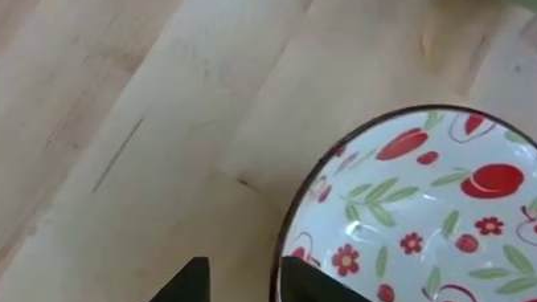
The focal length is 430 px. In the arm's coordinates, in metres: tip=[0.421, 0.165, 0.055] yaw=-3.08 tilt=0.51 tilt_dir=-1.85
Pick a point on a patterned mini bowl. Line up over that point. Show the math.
Patterned mini bowl: at (442, 257)
Going straight down, the gripper lands at: (212, 275)
Offset right in the picture ≈ 0.095 m
Offset up in the picture ≈ 0.007 m
Picture right, in the arm's axes = (cos(yaw), sin(yaw)) = (cos(-3.08), sin(-3.08)) = (-0.998, -0.062)
Picture up, in the arm's axes = (-sin(yaw), cos(yaw)) = (0.062, -0.998)
Move = offset right * picture right + offset up * picture up = 0.095 * (-0.998, -0.062) + 0.007 * (0.062, -0.998) = (-0.094, -0.013) m
Goal = tip + move = (0.421, 0.165) + (-0.094, -0.013) = (0.327, 0.152) m
Length of the move = sqrt((-0.094)^2 + (-0.013)^2) = 0.095 m
Lined up already (within 0.02 m)? 0.095 >= 0.02, so no
